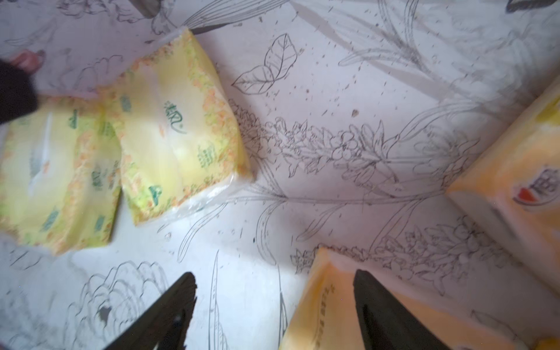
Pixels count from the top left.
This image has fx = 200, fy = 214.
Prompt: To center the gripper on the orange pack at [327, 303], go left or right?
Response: right

